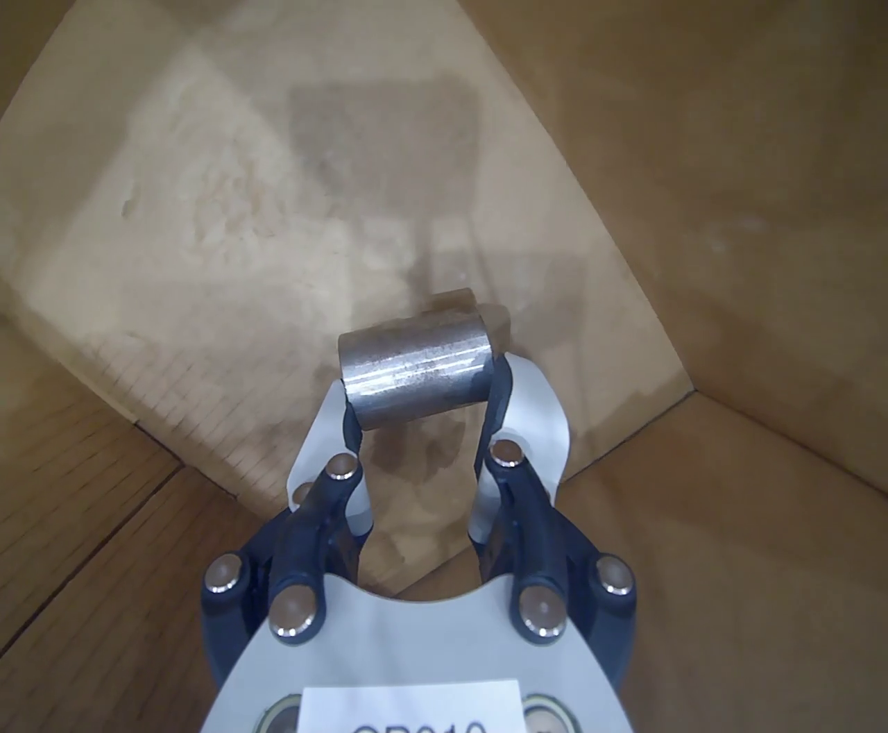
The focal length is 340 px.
Operator: The length of the cylinder is what?
Robot: 5.0 cm
Operator: distance camera the cylinder
Robot: 11.1 cm
Operator: Planning a pinch grasp on the cylinder: how wide is it?
Robot: 3.4 cm
